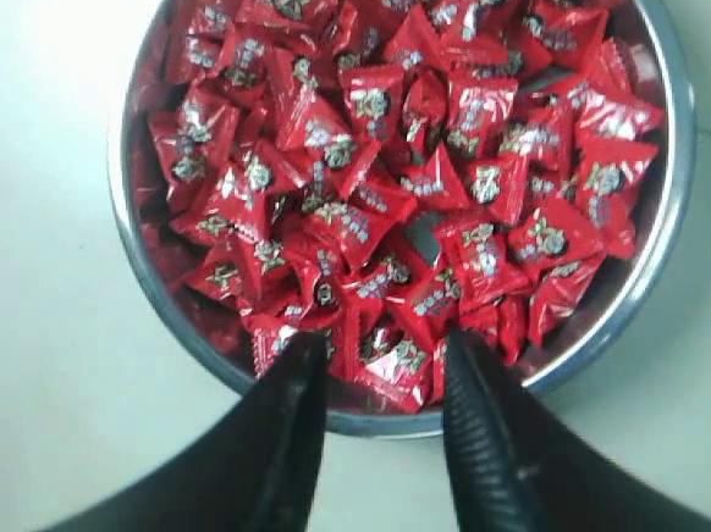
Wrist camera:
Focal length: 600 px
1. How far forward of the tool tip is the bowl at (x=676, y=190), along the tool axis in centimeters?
9.4 centimeters.
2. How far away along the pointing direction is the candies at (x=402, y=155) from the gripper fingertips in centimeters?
15.6 centimeters.
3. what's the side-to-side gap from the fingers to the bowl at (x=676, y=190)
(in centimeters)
9.9 centimeters to the right.
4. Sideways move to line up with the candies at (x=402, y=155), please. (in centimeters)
0.8 centimeters to the right.
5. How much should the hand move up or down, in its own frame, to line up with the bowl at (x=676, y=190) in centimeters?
0.7 centimeters up.
